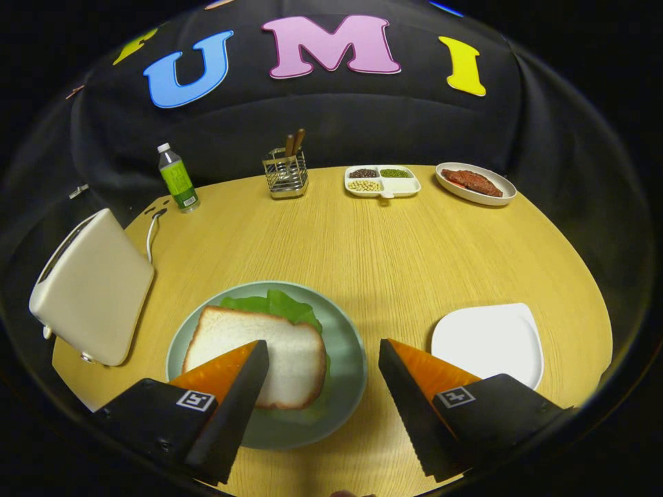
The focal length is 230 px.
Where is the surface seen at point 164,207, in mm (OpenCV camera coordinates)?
(-511, -152, 547)

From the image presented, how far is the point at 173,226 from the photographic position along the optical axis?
0.431 m

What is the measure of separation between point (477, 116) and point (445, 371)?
2.546 feet

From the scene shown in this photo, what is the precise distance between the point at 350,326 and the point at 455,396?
0.448ft

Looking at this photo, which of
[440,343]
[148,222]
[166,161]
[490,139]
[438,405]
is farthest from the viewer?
[490,139]

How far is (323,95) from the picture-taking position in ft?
1.525

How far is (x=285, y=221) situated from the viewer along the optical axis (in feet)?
1.295

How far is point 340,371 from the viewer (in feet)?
0.557

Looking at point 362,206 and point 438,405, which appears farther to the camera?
point 362,206

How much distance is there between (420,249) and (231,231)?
0.322 meters

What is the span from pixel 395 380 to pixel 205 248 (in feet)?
1.210

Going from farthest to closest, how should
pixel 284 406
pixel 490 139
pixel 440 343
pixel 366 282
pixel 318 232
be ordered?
pixel 490 139
pixel 318 232
pixel 366 282
pixel 440 343
pixel 284 406

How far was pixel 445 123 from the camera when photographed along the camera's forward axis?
1.661 feet

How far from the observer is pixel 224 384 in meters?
0.084

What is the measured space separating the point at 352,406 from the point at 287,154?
1.456 ft

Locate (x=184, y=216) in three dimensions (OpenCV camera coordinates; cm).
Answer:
(-35.6, -9.4, 46.5)

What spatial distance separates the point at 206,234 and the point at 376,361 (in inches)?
14.99

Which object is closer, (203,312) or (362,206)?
(203,312)

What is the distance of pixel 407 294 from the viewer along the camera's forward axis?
0.822ft

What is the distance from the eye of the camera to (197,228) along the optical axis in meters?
0.411

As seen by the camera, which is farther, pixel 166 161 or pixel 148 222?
pixel 148 222

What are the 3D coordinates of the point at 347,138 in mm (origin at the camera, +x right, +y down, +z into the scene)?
(45, -352, 561)

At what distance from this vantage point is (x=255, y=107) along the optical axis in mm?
477
